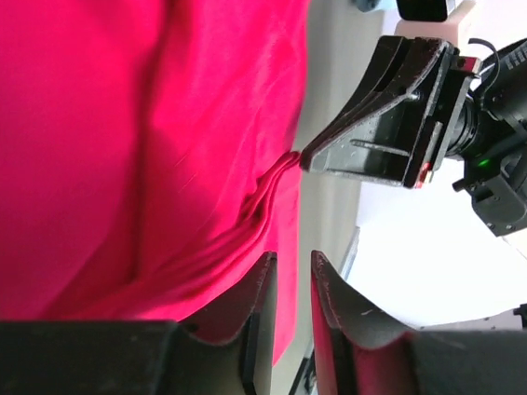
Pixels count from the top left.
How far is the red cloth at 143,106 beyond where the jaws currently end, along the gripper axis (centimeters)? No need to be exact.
around 2 centimeters
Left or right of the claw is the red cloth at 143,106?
left
